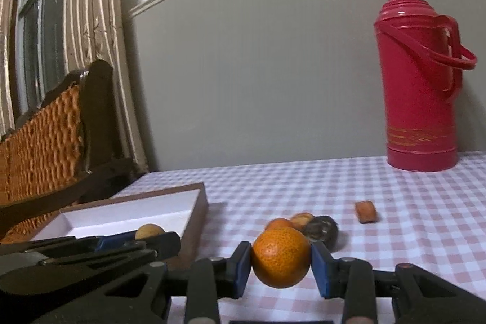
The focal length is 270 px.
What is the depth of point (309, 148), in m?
0.630
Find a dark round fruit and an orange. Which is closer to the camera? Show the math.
Dark round fruit: pixel (323, 228), depth ~ 26.9 cm
Orange: pixel (281, 252), depth ~ 12.7 cm
Comparison: 12.7 < 26.9
Closer: orange
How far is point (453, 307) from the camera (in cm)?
5.6
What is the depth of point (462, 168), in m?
0.417
